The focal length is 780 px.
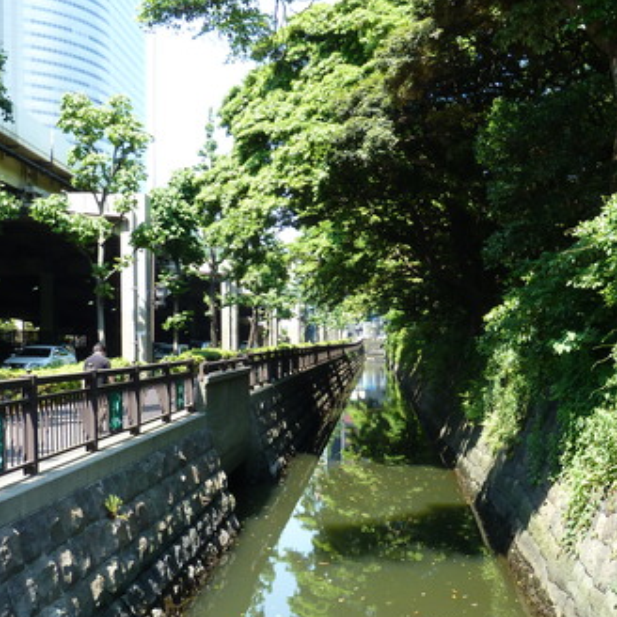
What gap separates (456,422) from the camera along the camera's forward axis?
64.6 ft

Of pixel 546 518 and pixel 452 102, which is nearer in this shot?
pixel 546 518

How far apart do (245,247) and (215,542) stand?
15.7m

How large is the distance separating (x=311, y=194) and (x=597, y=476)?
416 inches

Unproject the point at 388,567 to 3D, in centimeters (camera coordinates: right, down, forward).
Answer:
(112, 365, 1073)

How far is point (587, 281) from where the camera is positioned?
23.8ft

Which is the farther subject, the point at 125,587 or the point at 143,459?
the point at 143,459

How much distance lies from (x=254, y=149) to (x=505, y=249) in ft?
33.5

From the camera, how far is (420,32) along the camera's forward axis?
1326cm

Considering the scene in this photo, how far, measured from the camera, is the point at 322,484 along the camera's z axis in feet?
57.3

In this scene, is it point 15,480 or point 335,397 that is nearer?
point 15,480

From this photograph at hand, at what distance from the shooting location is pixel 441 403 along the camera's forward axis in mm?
23526

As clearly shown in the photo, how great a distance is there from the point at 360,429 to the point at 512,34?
18.6 m

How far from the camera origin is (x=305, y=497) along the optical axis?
16157 millimetres

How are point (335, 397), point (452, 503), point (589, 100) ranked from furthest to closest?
point (335, 397) > point (452, 503) > point (589, 100)

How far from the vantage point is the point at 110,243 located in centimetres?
2911

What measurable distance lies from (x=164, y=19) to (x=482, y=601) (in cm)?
1220

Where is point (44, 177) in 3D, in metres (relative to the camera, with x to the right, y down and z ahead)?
(-8.11, -3.99, 25.88)

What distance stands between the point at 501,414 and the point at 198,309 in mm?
44631

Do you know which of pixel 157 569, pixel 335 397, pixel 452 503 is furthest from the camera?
pixel 335 397

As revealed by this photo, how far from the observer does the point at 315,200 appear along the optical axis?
1705 cm

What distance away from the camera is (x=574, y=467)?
8461 mm

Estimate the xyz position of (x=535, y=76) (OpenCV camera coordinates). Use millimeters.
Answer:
(4224, -4314, 14598)
